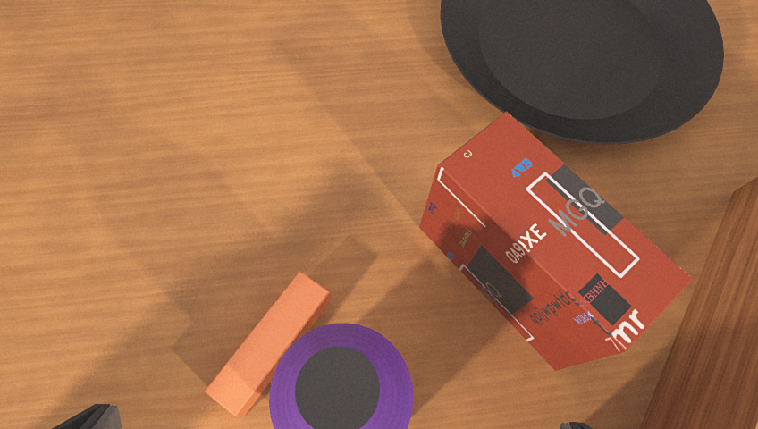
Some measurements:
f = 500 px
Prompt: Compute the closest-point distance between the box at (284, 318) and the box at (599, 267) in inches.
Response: 3.0 in

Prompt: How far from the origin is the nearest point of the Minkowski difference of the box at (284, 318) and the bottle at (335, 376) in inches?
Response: 0.5 in

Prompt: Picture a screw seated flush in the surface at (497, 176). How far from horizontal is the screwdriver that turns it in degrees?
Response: 90°

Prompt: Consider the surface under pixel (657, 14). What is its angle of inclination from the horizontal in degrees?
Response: 32°

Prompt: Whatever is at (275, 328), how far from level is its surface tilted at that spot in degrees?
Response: 0°

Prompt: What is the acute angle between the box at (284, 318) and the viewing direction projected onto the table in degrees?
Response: 31°

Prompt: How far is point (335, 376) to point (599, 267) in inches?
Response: 5.5 in

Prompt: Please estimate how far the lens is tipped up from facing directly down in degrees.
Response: 23°

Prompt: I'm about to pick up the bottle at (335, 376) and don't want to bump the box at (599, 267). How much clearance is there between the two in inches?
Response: 3.0 in

